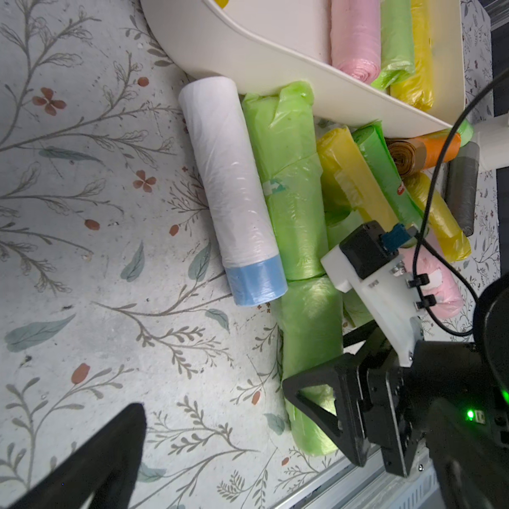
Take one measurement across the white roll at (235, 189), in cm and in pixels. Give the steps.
True size ≈ 3.8 cm
Endpoints: (206, 197), (260, 183)
Apparent size = √((260 - 206)² + (197 - 183)²) = 56 px
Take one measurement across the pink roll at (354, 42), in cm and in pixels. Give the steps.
True size ≈ 4.9 cm
Endpoints: (331, 42), (380, 42)
Apparent size = 380 - 331 = 49 px
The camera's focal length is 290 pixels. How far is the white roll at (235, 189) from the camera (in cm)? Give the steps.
Depth = focal length · true size / apparent size = 290 · 3.8 / 56 = 19.7 cm
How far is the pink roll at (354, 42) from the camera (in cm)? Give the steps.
Depth = focal length · true size / apparent size = 290 · 4.9 / 49 = 29.0 cm
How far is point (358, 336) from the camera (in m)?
0.239
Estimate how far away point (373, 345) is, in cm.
19.3
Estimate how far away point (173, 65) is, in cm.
21.0
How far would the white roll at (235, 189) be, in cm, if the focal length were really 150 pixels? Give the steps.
Depth = focal length · true size / apparent size = 150 · 3.8 / 56 = 10.2 cm
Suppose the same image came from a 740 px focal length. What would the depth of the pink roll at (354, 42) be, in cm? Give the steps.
Depth = focal length · true size / apparent size = 740 · 4.9 / 49 = 74.0 cm
